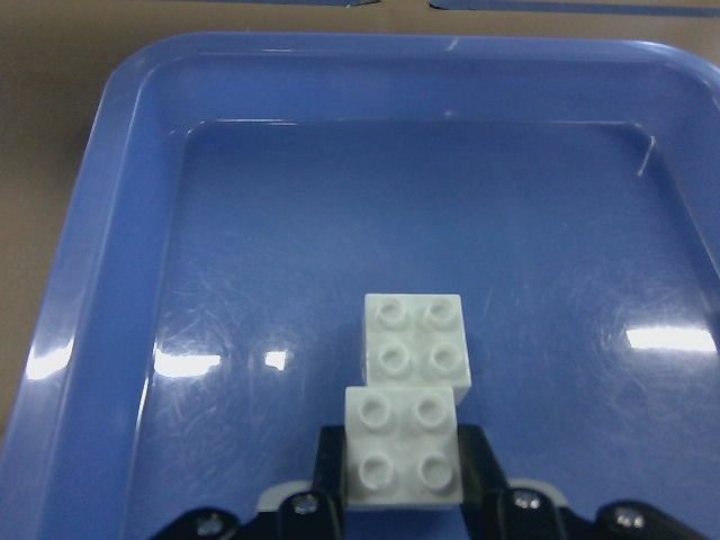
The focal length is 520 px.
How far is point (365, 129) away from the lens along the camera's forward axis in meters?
0.240

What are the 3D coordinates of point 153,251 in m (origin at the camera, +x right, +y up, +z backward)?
(-0.081, 0.006, -0.197)

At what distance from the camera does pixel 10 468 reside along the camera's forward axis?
131mm

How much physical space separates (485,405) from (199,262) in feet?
0.384

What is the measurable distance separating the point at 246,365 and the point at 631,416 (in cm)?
13.2

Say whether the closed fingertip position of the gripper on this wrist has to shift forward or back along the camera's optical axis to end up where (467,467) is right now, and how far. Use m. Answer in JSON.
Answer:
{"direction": "back", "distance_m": 0.031}

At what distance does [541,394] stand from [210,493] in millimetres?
112

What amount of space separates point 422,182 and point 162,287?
0.374 feet

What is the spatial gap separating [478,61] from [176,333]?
0.168 m

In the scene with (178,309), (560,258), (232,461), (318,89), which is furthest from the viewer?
(318,89)

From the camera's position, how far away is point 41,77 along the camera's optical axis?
0.250 meters

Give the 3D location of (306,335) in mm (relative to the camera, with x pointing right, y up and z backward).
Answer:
(-21, -25, -186)

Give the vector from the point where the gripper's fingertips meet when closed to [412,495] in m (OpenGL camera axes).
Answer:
(0.001, -0.001, 0.022)

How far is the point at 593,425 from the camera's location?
0.174 metres

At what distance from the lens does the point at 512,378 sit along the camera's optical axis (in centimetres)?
18.1

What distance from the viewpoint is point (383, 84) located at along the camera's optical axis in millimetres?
232

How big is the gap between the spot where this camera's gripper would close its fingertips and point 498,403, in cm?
4.0

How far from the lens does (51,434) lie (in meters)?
0.136

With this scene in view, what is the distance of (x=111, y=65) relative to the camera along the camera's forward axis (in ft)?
0.843

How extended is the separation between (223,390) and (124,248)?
0.196ft

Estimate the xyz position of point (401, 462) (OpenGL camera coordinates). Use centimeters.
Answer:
(0.9, -5.4, -14.2)

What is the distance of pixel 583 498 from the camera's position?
0.530ft

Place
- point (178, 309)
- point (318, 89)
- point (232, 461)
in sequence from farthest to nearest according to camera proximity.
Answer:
point (318, 89) → point (178, 309) → point (232, 461)

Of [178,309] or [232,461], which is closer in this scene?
[232,461]

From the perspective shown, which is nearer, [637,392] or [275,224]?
[637,392]

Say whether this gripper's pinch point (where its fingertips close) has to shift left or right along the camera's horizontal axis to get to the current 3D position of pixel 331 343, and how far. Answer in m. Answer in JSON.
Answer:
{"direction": "left", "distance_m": 0.023}
